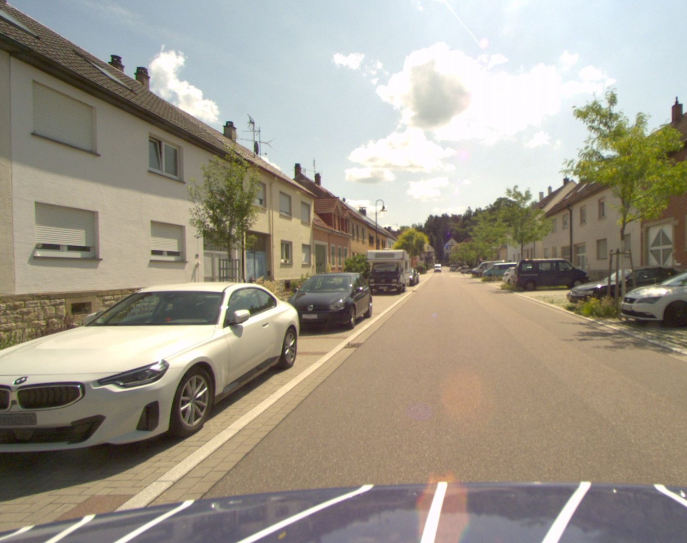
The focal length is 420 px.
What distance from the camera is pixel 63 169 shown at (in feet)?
42.2

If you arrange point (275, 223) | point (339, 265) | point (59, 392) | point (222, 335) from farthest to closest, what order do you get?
point (339, 265) > point (275, 223) > point (222, 335) > point (59, 392)

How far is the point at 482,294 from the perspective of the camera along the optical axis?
2274cm

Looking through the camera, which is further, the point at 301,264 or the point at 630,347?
the point at 301,264

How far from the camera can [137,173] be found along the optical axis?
50.3ft

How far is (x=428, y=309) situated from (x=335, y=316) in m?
6.69

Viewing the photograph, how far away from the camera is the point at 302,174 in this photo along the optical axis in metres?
43.4

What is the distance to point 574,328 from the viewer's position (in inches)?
390

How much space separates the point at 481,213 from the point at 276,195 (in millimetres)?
25779

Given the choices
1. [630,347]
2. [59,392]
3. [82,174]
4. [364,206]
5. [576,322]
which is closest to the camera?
[59,392]

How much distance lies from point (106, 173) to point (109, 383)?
11701 mm

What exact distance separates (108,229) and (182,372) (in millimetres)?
11144

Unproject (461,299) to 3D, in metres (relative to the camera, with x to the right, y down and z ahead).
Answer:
(5.92, 1.40, 19.93)

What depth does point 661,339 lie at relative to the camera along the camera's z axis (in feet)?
25.6

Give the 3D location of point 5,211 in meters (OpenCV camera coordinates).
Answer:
(-7.17, -1.33, 11.49)

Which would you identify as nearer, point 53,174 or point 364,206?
point 53,174

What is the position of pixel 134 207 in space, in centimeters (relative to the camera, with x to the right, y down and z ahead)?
(-614, -199, 1511)

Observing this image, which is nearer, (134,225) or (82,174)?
(82,174)

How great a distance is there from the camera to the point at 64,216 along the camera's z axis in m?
13.0

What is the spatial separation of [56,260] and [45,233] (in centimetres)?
73

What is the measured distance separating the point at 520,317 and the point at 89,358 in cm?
1103

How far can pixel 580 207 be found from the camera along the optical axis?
32742mm

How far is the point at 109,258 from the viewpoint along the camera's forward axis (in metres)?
14.2
